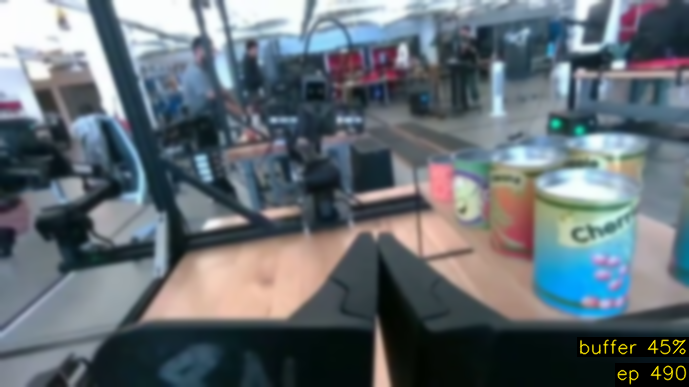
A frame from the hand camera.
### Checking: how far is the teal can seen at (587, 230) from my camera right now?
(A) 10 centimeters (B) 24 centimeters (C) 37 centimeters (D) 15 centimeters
B

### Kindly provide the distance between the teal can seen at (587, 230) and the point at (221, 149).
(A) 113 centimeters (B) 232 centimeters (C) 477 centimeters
B

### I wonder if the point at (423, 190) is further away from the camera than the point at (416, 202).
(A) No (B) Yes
A

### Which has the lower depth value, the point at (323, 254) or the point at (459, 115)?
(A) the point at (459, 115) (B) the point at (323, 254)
B

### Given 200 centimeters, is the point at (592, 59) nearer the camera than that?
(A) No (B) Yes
A

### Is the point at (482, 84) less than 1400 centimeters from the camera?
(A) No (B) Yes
B

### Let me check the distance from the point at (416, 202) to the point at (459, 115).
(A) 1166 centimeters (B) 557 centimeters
B

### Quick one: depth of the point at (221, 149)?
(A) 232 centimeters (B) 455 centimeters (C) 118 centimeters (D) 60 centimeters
A

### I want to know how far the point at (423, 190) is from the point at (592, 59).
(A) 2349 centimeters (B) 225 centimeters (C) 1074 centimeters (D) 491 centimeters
D

